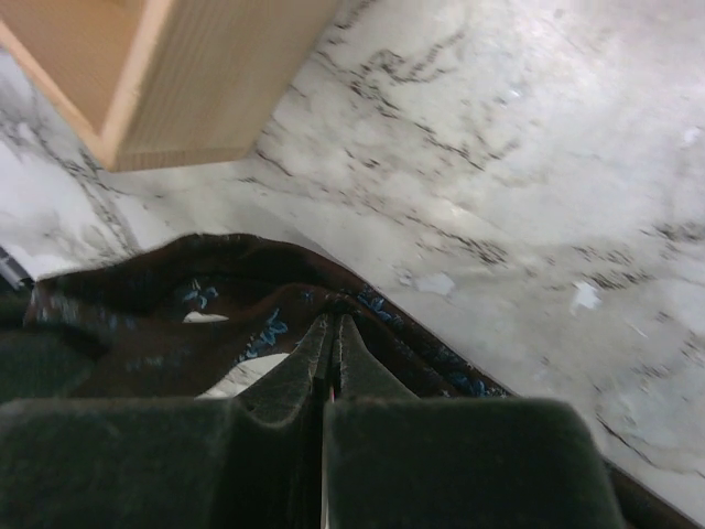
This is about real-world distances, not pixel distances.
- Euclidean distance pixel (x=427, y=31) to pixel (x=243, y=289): 9.2 cm.
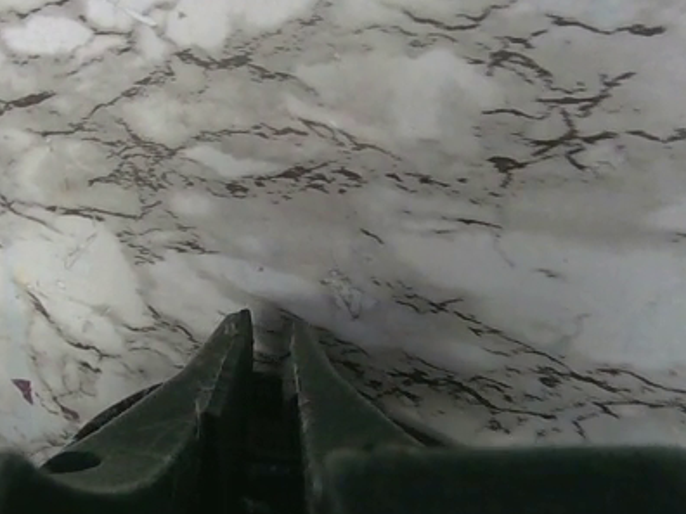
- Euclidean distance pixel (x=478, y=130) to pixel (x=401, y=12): 2.4 cm.
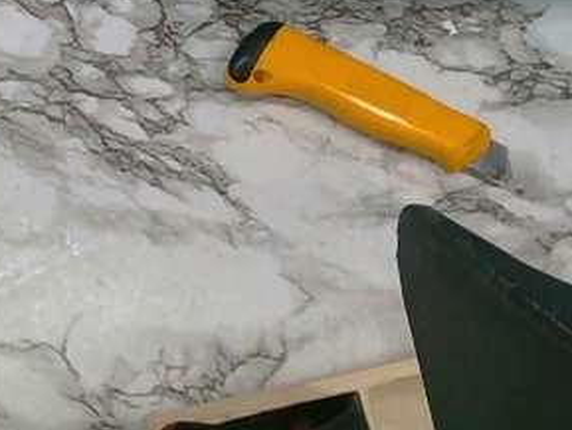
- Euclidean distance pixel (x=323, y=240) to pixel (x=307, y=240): 0.7 cm.
